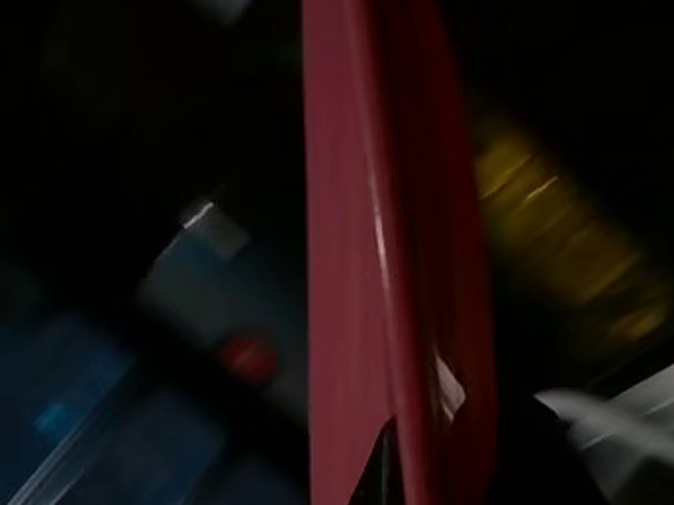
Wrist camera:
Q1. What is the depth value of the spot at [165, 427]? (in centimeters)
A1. Around 64.6 cm.

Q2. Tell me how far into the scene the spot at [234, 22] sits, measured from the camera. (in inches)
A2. Around 20.3 in.

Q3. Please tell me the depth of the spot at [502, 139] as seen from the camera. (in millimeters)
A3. Around 451 mm.

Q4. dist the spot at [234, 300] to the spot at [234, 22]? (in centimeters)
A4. Around 17.6 cm.

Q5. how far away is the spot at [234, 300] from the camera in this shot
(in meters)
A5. Around 0.493 m.

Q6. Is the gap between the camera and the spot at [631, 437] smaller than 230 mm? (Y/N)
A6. N.

